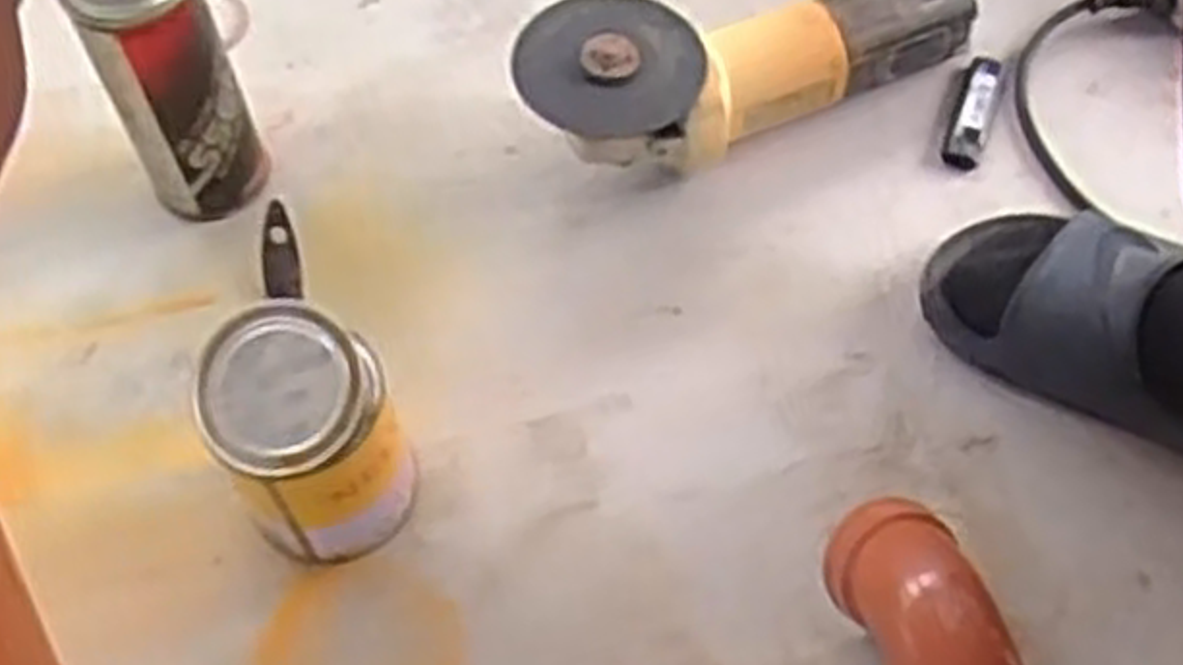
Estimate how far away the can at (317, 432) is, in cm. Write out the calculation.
Endpoints: (244, 310), (366, 554)
Real size: about 12.9 cm
Apparent size = sqrt((366 - 244)^2 + (554 - 310)^2) = 273 px
Focal length: about 1460 px
Depth = focal length * real size / apparent size = 1460 * 12.9 / 273 = 69.0 cm
